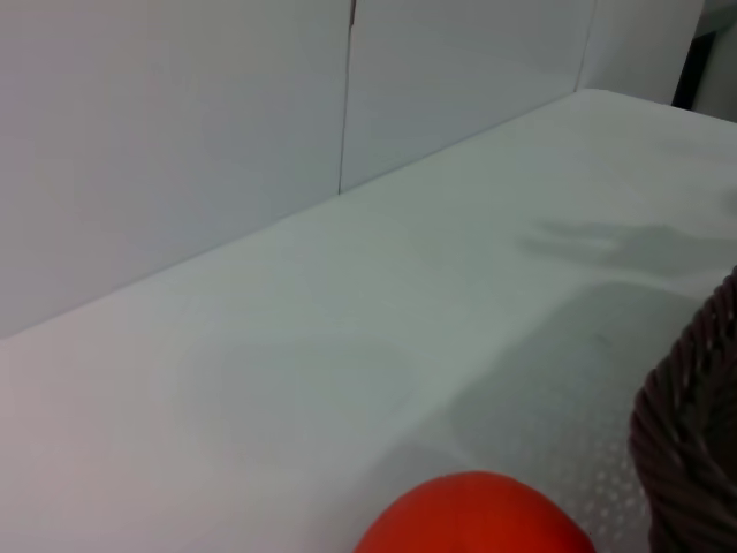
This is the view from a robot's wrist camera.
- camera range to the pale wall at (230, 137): 17in
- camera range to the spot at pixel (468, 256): 18in
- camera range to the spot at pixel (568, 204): 21in
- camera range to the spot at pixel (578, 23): 27in
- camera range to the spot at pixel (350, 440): 13in
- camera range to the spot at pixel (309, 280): 17in
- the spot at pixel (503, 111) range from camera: 26in
